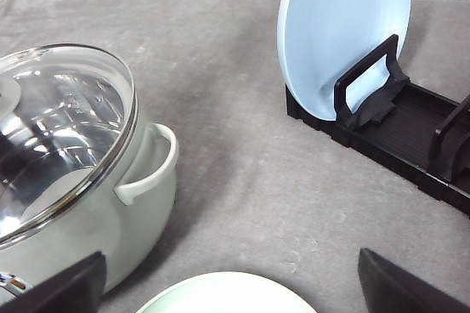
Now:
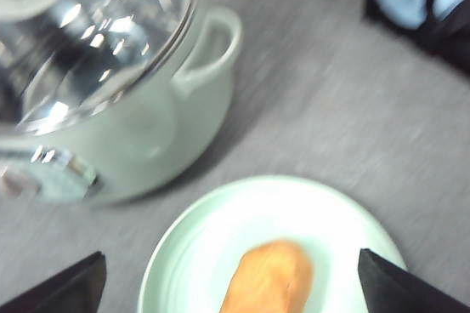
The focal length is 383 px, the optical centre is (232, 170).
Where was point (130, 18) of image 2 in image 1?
[73, 124]
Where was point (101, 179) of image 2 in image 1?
hidden
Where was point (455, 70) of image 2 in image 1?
[370, 157]
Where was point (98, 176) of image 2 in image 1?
hidden
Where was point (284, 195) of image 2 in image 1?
[229, 287]
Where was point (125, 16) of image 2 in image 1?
[68, 123]
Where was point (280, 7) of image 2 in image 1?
[215, 106]
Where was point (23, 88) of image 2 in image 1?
out of view
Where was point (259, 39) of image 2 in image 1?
[198, 136]
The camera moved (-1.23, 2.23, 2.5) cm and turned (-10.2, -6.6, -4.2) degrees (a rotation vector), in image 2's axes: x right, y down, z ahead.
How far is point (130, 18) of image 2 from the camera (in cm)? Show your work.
In image 1: (73, 124)
Lens distortion: small
With the camera's turn undone = (73, 124) rotated by (10.2, 6.6, 4.2) degrees = (124, 46)
Disparity in y = 46 - 18 = 28 px
Pixels from centre = 46 - 170 = -124 px
Depth = (focal length * move down - pixels from centre * move ahead) / disparity = (383 * 2.23 - (-124) * 2.5) / 28 = (854.09 - (-310)) / 28 = 1164.09 / 28 = 41.6 cm
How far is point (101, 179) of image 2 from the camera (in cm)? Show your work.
In image 1: hidden, so can't triangulate
Depth by eye ~ 31.2 cm
